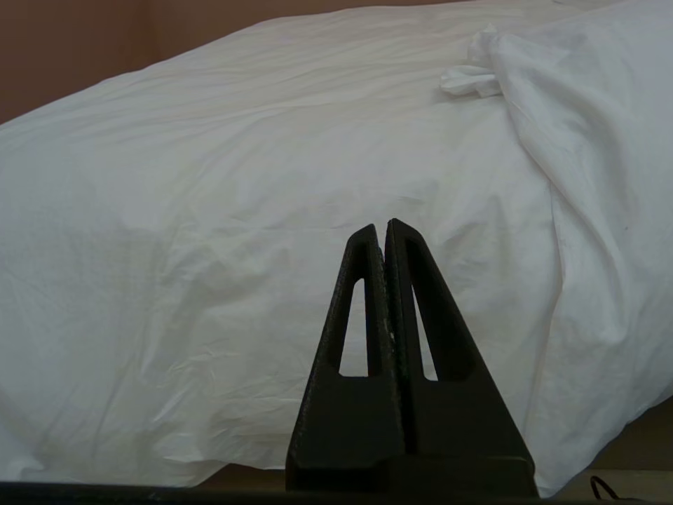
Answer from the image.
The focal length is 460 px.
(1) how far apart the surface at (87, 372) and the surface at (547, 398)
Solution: approx 48.9 cm
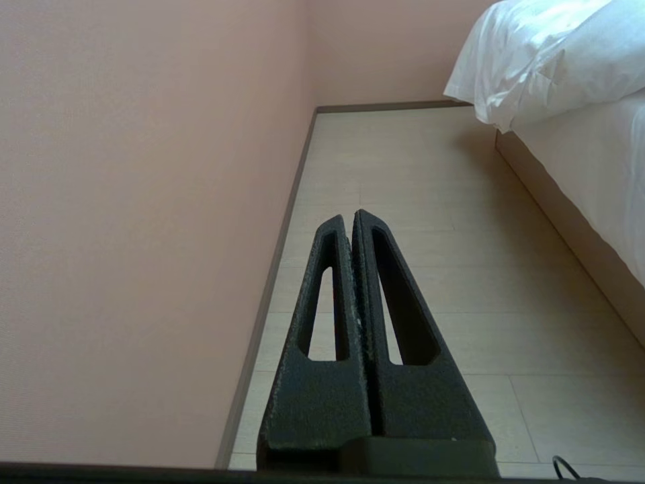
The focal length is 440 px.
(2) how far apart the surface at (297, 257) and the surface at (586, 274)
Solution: approx 82.7 cm
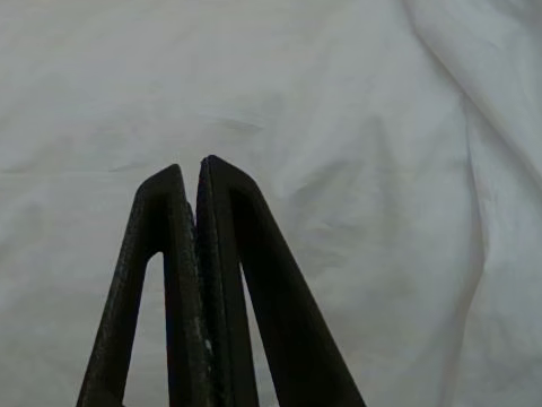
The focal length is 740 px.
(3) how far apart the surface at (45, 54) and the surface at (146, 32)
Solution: approx 7.3 cm
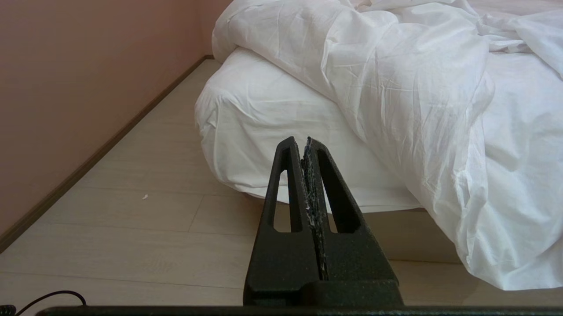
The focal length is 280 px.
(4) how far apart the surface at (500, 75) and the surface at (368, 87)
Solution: approx 28.5 cm
